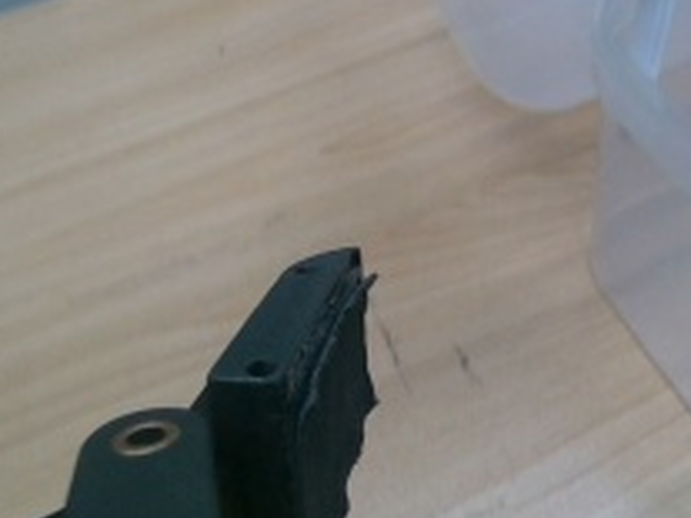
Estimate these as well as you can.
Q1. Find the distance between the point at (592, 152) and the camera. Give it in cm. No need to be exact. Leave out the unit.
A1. 29

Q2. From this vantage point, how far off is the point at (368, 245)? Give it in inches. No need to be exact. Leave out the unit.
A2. 11

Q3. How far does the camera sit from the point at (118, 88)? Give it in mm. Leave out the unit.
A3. 365

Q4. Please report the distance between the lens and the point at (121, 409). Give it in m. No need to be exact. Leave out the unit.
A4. 0.26

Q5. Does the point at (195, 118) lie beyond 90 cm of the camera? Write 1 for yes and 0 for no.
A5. 0

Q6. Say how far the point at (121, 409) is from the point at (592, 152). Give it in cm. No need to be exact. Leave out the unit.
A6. 20

